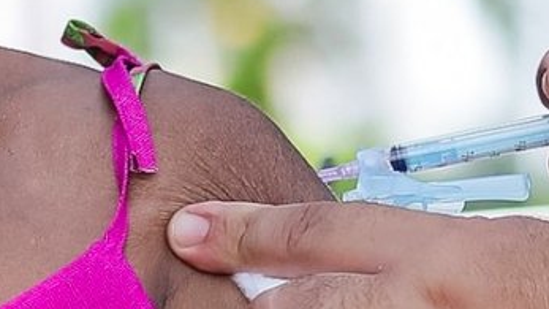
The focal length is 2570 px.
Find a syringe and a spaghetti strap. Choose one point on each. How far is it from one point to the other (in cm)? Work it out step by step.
Syringe: at (477, 144), depth ≈ 85.0 cm
Spaghetti strap: at (125, 111), depth ≈ 78.6 cm
Gap in the image plane ≈ 10.5 cm
Depth gap = 85.0 - 78.6 = 6.4 cm
Distance = sqrt(gap in the image plane^2 + depth gap^2) = sqrt(10.5^2 + 6.4^2) = 12.3 cm
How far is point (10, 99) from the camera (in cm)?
79.4
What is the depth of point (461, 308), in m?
0.726
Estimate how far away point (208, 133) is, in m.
0.797
